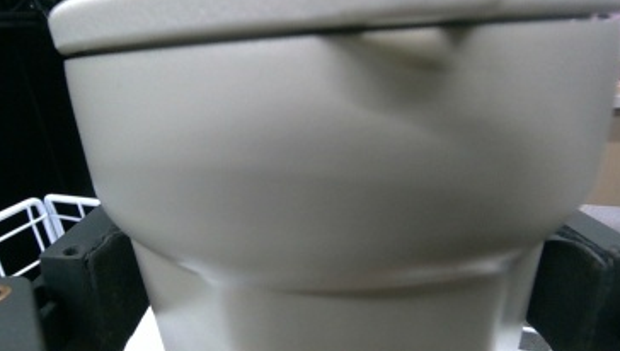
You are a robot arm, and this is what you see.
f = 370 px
Operator: Camera-wise, the point at (235, 152) or the point at (111, 247), which is closer? Answer in a sentence.
Robot: The point at (235, 152) is closest.
Operator: please estimate depth for the point at (605, 343)
Roughly is fine. Tell me briefly.
Robot: Close to 7 cm.
Operator: Estimate depth: the point at (363, 324). Roughly is fine. Tell me briefly.
Robot: 6 cm, roughly.
Operator: does the point at (329, 329) sit closer to the lens than the point at (133, 299) does
Robot: yes
Operator: What is the distance between the camera and the point at (89, 346)? Roughly is fine. Answer in a sentence.
Robot: The depth is 7 cm.
